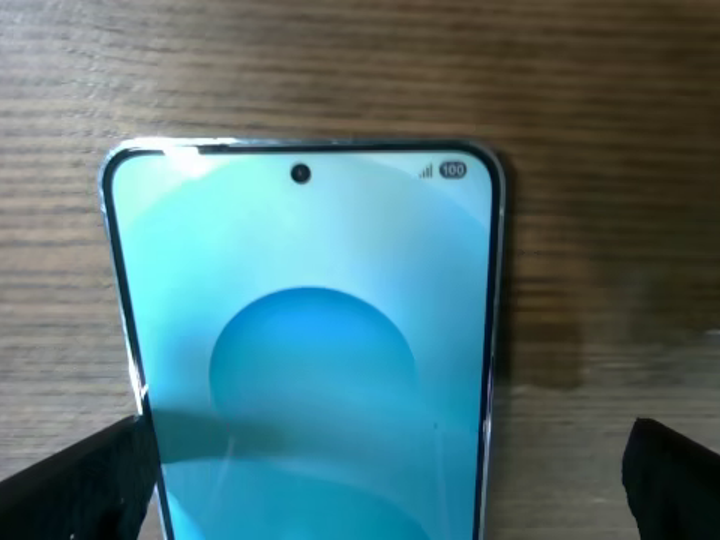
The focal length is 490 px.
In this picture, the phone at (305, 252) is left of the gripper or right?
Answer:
left
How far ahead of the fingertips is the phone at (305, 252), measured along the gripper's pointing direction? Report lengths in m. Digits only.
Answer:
0.013
